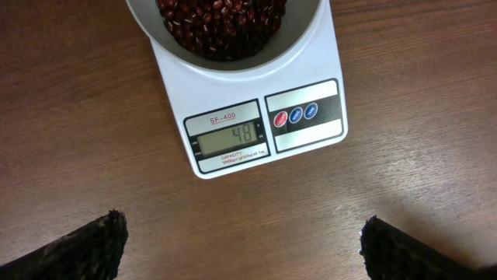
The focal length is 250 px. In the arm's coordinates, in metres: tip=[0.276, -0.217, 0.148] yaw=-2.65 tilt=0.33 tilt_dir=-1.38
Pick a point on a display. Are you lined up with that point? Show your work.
Display: pixel (238, 136)
Spot straight below the gripper: (232, 155)
Offset right in the picture ≈ 0.005 m
Offset up in the picture ≈ 0.018 m
Picture right, in the arm's axes = (cos(yaw), sin(yaw)) = (cos(-2.65), sin(-2.65)) = (-0.882, -0.472)
Picture up, in the arm's axes = (-sin(yaw), cos(yaw)) = (0.472, -0.882)
Move = offset right × picture right + offset up × picture up = 0.005 × (-0.882, -0.472) + 0.018 × (0.472, -0.882) = (0.004, -0.018) m
New position = tip + move = (0.276, -0.217) + (0.004, -0.018) = (0.280, -0.235) m
Length of the move = √(0.004² + (-0.018)²) = 0.018 m
Lined up (within 0.02 m)? 0.018 < 0.02, so yes
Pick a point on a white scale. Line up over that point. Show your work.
White scale: pixel (265, 117)
Spot straight below the gripper: (232, 155)
Offset right in the picture ≈ 0.029 m
Offset up in the picture ≈ 0.035 m
Picture right, in the arm's axes = (cos(yaw), sin(yaw)) = (cos(-2.65), sin(-2.65)) = (-0.882, -0.472)
Picture up, in the arm's axes = (-sin(yaw), cos(yaw)) = (0.472, -0.882)
Move = offset right × picture right + offset up × picture up = 0.029 × (-0.882, -0.472) + 0.035 × (0.472, -0.882) = (-0.009, -0.045) m
New position = tip + move = (0.276, -0.217) + (-0.009, -0.045) = (0.267, -0.262) m
Length of the move = √((-0.009)² + (-0.045)²) = 0.046 m
Lined up before moving (within 0.02 m)? 0.046 ≥ 0.02, so no
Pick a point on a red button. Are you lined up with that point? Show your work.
Red button: pixel (282, 117)
Spot straight below the gripper: (232, 155)
Offset right in the picture ≈ 0.044 m
Offset up in the picture ≈ 0.036 m
Picture right, in the arm's axes = (cos(yaw), sin(yaw)) = (cos(-2.65), sin(-2.65)) = (-0.882, -0.472)
Picture up, in the arm's axes = (-sin(yaw), cos(yaw)) = (0.472, -0.882)
Move = offset right × picture right + offset up × picture up = 0.044 × (-0.882, -0.472) + 0.036 × (0.472, -0.882) = (-0.022, -0.053) m
New position = tip + move = (0.276, -0.217) + (-0.022, -0.053) = (0.254, -0.270) m
Length of the move = √((-0.022)² + (-0.053)²) = 0.057 m
Lined up (within 0.02 m)? 0.057 ≥ 0.02, so no
